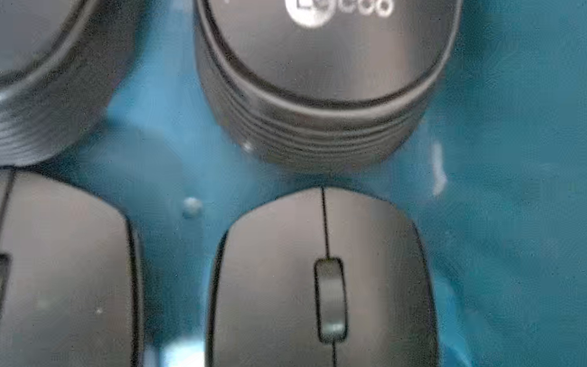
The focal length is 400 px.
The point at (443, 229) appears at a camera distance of 11.2 cm.
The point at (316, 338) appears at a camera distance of 9.0 cm.
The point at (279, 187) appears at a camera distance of 10.8 cm.
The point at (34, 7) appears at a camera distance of 7.3 cm.
